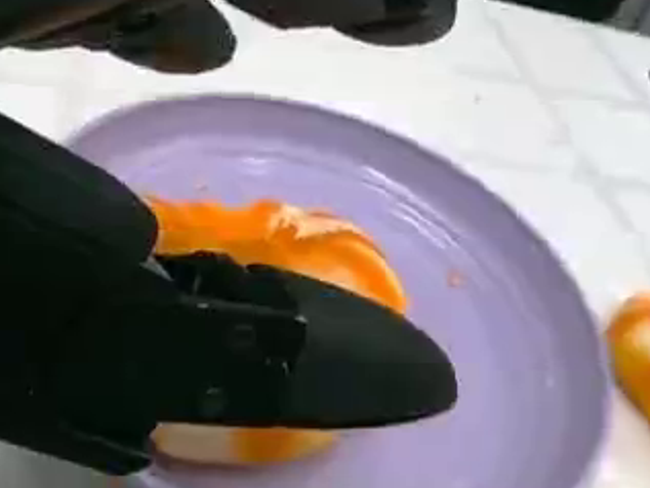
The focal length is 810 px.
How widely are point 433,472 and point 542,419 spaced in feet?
0.15

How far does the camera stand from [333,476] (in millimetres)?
237

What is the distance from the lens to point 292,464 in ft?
0.77

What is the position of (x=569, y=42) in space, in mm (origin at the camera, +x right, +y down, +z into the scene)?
(178, -149, 586)

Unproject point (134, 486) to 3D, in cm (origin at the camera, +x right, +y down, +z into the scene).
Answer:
(-4.5, 5.7, 19.5)

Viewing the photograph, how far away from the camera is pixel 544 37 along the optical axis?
0.57 meters

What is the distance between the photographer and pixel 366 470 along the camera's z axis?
243mm

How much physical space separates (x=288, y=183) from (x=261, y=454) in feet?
0.44

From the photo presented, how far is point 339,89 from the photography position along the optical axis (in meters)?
0.42

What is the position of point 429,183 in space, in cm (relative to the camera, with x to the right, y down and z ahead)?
(4.4, -2.6, 34.0)

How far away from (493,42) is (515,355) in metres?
0.30

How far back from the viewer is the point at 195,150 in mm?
321

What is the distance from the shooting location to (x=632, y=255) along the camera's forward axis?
38.9cm

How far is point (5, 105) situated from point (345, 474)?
0.646ft

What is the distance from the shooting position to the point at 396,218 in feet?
1.09

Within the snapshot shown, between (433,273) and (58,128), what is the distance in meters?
0.16

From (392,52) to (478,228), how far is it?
0.18 meters

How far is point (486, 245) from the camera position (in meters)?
0.33
